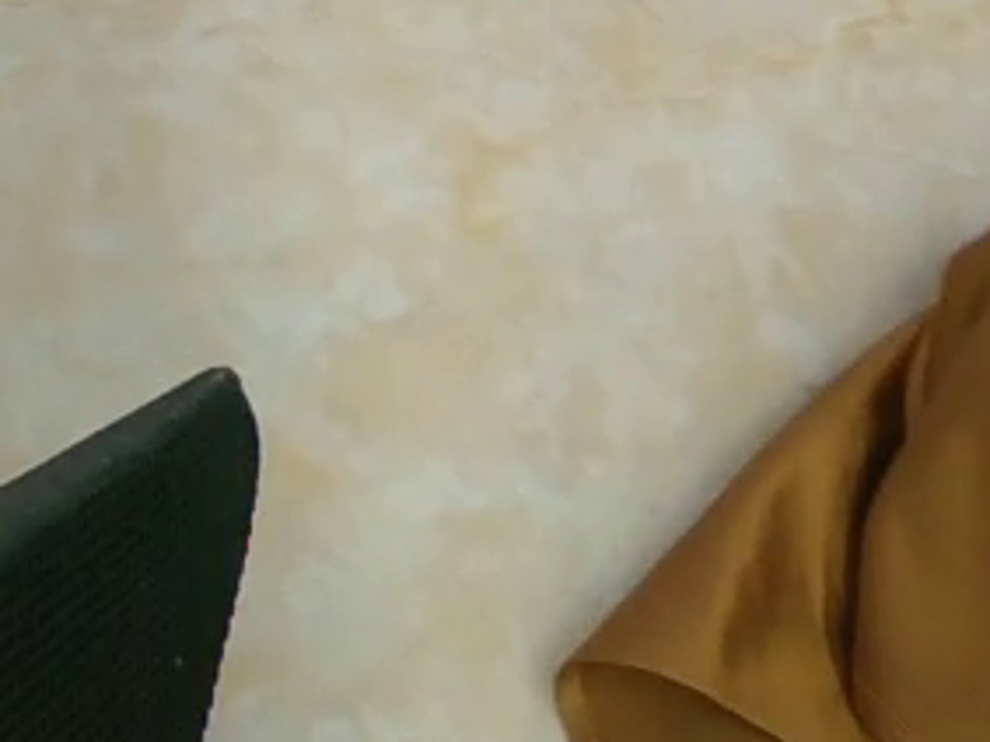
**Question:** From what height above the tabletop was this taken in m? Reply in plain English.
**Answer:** The camera is at 0.413 meters.

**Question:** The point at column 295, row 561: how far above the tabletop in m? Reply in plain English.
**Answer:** It's 0.000 meters up.

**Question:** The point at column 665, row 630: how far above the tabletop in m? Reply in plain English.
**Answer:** Its height is 0.025 meters.

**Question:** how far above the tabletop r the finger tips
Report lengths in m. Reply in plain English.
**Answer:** The tips are 0.278 meters up.

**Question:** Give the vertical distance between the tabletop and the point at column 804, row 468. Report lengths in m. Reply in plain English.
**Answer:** It's 0.022 meters up.

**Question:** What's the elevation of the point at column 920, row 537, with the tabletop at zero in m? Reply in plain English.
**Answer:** It's 0.041 meters up.

